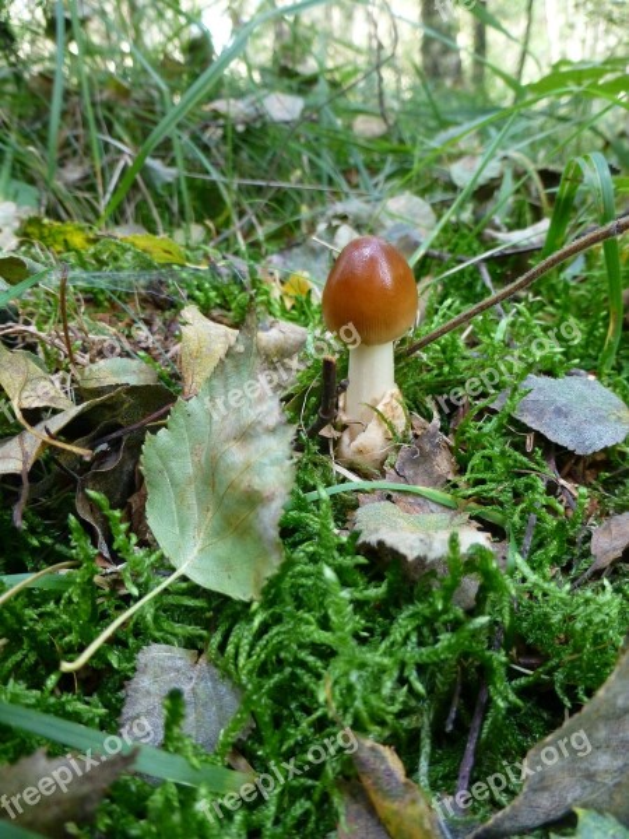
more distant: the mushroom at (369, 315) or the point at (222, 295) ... the point at (222, 295)
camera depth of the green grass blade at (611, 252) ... 0.303 m
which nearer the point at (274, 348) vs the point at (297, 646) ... the point at (297, 646)
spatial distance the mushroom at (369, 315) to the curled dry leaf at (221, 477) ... 0.078 m
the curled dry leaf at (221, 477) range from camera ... 0.229 m
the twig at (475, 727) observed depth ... 0.209 m
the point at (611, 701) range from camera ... 0.193 m
